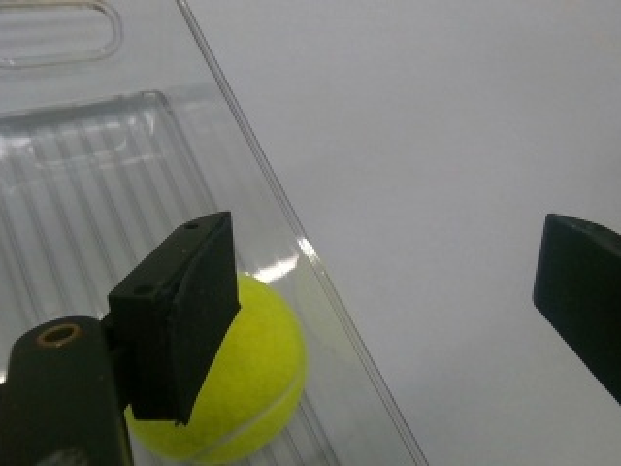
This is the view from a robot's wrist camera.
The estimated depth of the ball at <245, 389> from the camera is 145 mm.
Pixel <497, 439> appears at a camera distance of 217 mm.
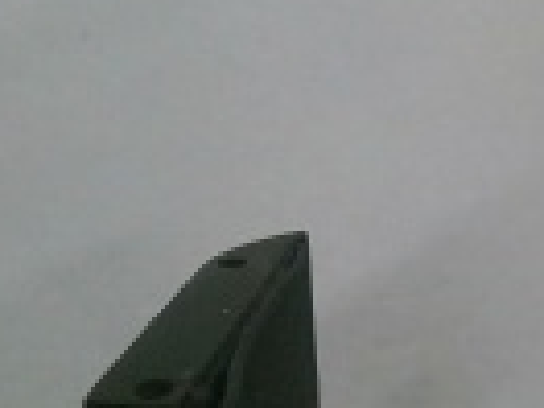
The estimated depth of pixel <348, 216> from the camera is 166 mm.
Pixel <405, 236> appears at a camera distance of 166 mm.
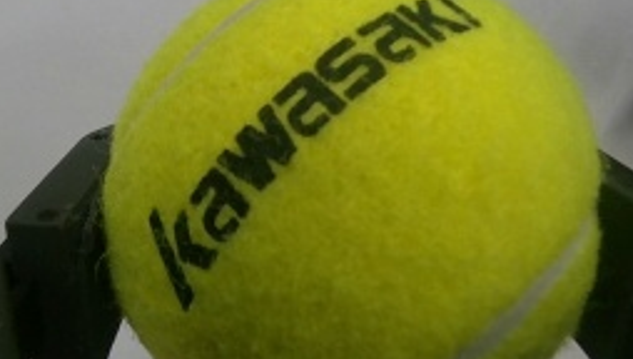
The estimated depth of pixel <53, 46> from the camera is 221 mm.
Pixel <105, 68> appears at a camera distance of 226 mm.
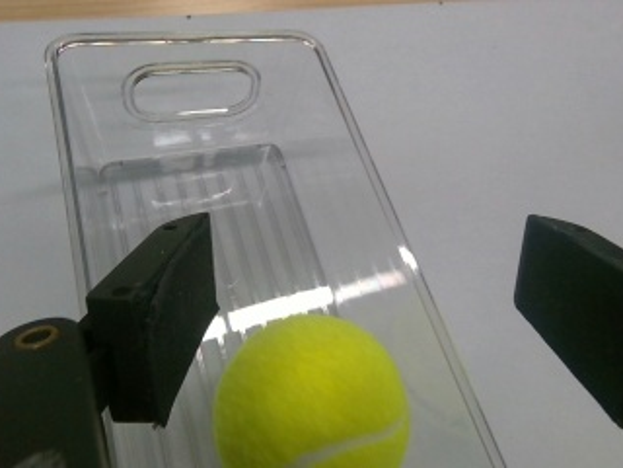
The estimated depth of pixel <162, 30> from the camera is 263 mm.
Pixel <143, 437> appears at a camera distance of 173 mm.
